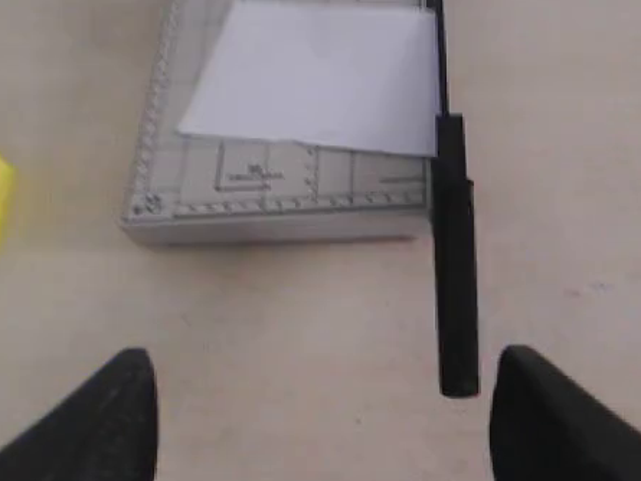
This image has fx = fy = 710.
[request] Would you mind estimating how wide the white paper at (x=324, y=75) is?
[reply] 14.4 cm wide.
